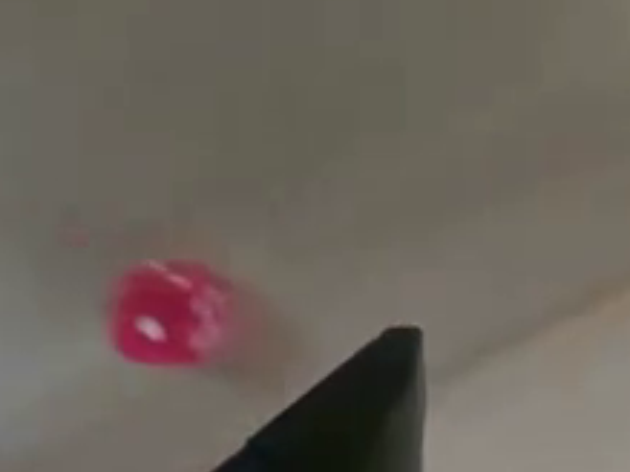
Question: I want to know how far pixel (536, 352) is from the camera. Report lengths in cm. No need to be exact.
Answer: 15 cm

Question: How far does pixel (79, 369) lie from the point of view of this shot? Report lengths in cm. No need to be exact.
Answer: 17 cm

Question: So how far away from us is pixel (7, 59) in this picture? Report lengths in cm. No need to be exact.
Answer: 16 cm

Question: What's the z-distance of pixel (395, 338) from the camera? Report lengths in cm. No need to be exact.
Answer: 10 cm

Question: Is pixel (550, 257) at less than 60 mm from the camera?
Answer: no

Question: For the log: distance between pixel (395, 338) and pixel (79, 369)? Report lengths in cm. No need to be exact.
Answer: 9 cm

